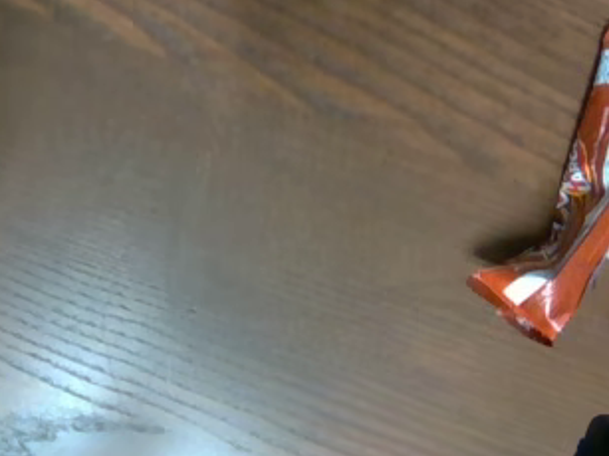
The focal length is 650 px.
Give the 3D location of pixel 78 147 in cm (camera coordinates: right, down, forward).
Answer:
(-11.6, -4.1, 32.1)

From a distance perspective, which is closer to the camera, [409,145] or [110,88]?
[110,88]

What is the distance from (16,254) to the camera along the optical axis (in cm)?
32.3

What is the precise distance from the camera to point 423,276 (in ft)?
1.15

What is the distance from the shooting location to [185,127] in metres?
0.33

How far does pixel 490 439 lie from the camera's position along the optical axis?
14.42 inches

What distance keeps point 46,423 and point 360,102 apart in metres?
0.24

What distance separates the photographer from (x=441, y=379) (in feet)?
1.18

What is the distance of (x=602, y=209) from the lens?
1.066ft

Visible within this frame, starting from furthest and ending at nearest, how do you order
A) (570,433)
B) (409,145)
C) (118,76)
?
(570,433), (409,145), (118,76)

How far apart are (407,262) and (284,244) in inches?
2.64

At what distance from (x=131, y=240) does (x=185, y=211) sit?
1.25 inches

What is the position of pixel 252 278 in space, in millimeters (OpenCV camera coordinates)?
(-28, 27, 340)

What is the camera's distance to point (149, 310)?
13.18 inches

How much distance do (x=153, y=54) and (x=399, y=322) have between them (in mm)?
191

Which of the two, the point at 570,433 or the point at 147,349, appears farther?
the point at 570,433

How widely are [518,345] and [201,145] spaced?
0.20 meters

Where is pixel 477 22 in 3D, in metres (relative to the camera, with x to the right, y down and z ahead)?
(0.090, -0.108, 0.342)

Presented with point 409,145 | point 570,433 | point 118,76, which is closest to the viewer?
point 118,76

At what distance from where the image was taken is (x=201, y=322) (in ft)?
1.11

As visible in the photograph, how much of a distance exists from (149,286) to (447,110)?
18.2 centimetres

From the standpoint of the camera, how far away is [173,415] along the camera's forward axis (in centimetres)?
34.2

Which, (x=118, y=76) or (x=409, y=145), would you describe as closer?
(x=118, y=76)
